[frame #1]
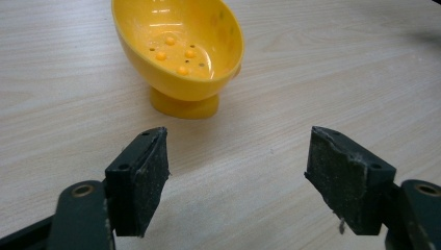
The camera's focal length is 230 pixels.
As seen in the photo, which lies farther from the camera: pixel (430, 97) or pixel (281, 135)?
Pixel (430, 97).
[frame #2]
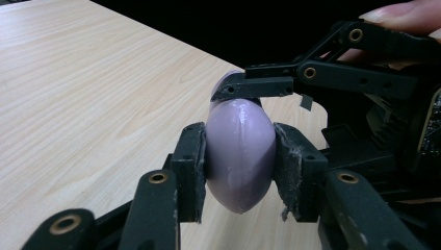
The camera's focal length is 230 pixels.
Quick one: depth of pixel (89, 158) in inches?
Approx. 9.3 in.
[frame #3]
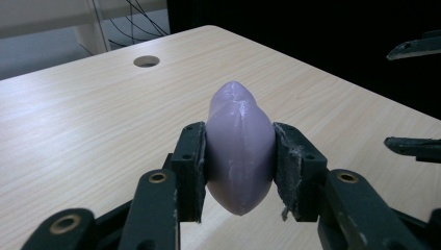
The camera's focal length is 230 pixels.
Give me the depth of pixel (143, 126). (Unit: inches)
Approx. 12.0 in.
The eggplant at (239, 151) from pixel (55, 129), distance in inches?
Approx. 12.0 in.
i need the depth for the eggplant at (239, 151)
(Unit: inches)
Approx. 3.2 in.
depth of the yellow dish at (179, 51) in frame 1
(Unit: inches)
Approx. 6.6 in.
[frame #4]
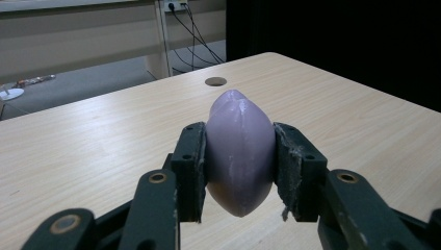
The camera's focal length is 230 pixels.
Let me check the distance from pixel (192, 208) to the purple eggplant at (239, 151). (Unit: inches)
Approx. 1.0 in.
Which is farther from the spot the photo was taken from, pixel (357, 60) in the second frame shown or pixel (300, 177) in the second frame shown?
Pixel (357, 60) in the second frame shown.
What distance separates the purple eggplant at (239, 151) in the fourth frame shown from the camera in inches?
Approx. 3.3 in.
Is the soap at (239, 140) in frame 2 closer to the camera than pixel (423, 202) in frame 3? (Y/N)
Y.
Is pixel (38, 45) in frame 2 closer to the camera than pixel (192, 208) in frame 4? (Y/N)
N.
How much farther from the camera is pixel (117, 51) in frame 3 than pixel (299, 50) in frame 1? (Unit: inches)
8.8 in.
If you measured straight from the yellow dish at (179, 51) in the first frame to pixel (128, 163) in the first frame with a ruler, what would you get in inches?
Approx. 4.8 in.
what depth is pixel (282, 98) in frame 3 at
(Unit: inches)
Approx. 14.8 in.
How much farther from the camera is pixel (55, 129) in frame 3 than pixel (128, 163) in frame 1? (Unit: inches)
8.8 in.
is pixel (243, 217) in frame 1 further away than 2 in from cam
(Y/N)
Y.
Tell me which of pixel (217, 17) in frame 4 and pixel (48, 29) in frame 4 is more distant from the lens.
Pixel (217, 17) in frame 4.
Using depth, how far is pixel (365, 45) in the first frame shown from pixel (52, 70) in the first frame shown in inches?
Approx. 13.9 in.
